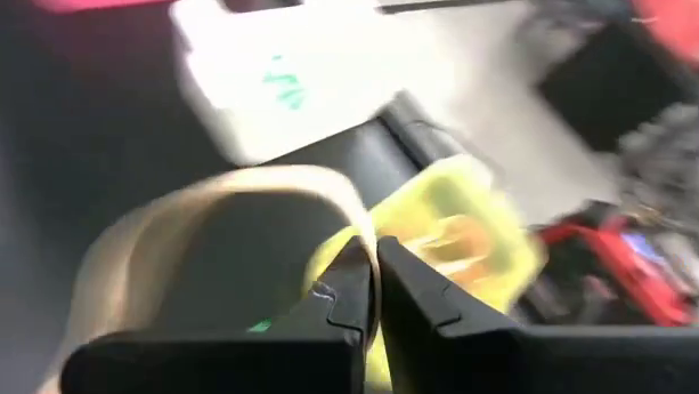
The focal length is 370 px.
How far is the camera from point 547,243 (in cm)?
148.9

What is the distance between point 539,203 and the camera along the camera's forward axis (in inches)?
74.13

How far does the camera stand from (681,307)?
1.280 m

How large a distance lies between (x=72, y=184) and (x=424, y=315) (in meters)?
0.308

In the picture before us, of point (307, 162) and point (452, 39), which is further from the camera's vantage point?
point (452, 39)

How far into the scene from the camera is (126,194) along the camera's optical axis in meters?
0.287

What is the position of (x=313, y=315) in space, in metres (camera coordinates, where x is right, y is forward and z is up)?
(-0.006, 0.062, -0.020)

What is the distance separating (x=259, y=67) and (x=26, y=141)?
0.703 ft

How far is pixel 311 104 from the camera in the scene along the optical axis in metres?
0.399

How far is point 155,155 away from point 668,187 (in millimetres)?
3189

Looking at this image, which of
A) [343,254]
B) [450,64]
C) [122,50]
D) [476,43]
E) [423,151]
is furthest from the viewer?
[476,43]

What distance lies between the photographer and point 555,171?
81.64 inches

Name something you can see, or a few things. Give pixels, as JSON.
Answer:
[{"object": "tan rubber band", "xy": [197, 218]}]

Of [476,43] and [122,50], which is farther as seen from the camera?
[476,43]

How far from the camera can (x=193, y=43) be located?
30.7 centimetres

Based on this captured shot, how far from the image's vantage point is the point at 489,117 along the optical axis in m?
2.077

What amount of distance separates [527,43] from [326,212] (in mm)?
2940

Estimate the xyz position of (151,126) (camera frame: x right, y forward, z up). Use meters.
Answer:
(-0.176, 0.323, 0.063)
